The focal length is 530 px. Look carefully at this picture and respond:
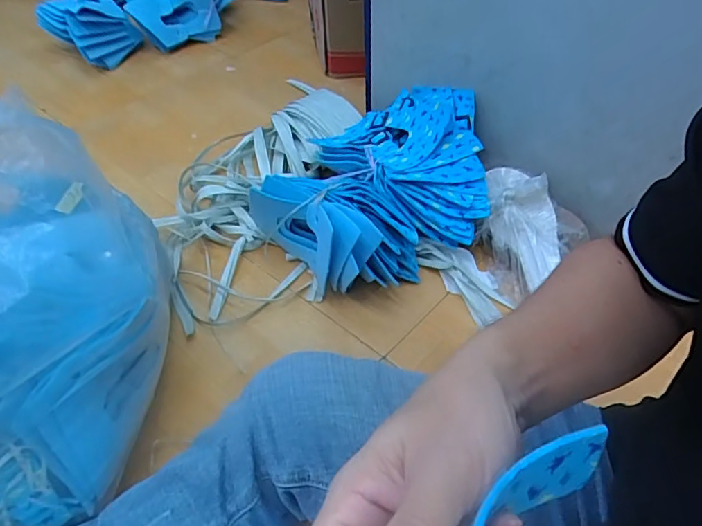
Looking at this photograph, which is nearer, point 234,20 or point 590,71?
point 590,71

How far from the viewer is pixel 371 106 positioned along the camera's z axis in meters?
0.946

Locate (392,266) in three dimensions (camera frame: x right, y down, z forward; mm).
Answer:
(56, 4, 709)

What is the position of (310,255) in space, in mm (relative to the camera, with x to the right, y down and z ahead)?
(-55, -11, 751)

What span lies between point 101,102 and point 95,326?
80.8 centimetres

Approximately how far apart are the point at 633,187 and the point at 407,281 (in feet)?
1.075

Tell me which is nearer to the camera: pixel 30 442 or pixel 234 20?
pixel 30 442

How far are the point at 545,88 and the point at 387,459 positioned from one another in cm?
62.7

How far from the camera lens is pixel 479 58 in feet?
2.488

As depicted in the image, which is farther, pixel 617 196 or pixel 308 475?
pixel 617 196

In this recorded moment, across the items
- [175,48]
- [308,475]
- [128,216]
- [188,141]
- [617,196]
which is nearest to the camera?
[308,475]

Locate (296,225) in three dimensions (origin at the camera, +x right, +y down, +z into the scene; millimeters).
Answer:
(-76, -52, 757)

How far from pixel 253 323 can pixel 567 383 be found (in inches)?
19.57

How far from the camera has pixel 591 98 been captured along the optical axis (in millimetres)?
658

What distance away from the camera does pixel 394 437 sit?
0.212 meters

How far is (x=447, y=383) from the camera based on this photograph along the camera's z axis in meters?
0.228

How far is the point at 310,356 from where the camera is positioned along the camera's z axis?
0.481 m

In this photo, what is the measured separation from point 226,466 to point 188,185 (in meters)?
0.551

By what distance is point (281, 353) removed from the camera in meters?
0.688

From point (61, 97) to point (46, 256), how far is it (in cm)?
91.5

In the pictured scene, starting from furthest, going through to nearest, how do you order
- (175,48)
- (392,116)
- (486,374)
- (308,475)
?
(175,48) → (392,116) → (308,475) → (486,374)

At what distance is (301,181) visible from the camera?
72.7 centimetres

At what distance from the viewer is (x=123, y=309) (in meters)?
0.508
